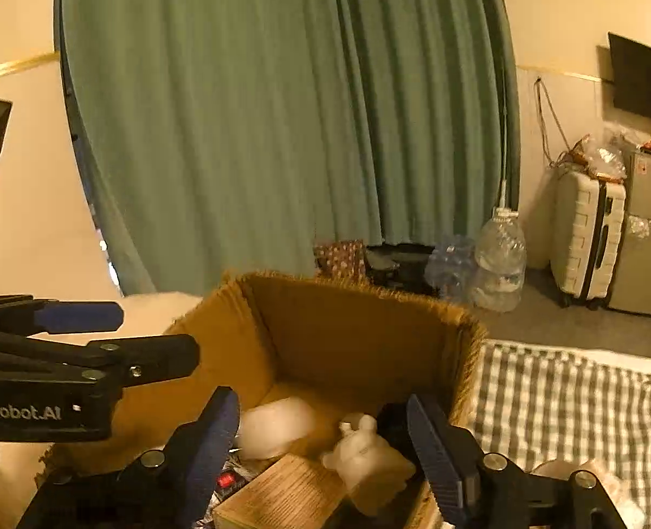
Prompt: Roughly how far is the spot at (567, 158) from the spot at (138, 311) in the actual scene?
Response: 1849 mm.

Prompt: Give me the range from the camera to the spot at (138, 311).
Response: 542 mm.

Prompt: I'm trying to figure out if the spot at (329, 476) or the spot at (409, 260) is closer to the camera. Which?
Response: The spot at (329, 476).

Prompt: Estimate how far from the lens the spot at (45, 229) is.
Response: 430 mm.

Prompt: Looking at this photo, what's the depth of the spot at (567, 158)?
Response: 1305 mm.

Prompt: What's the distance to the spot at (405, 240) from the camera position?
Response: 2038 mm.

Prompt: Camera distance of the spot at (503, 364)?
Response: 297 mm.

